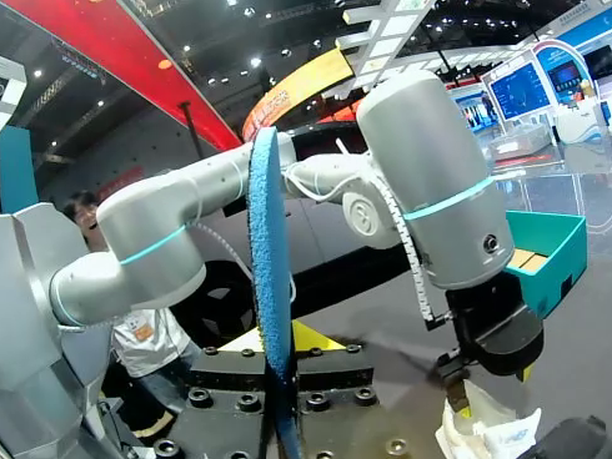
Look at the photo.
Which is farther out, the point at column 483, row 231 or the point at column 332, row 61? Format: JSON
Answer: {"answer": "point at column 332, row 61"}
Depth to the point at column 470, row 70, please. I need it in feet. Roughly is fine. Format: JSON
Answer: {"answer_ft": 20}
the depth at the point at column 187, row 277? I need it in feet. Roughly is fine. Format: JSON
Answer: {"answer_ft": 1}
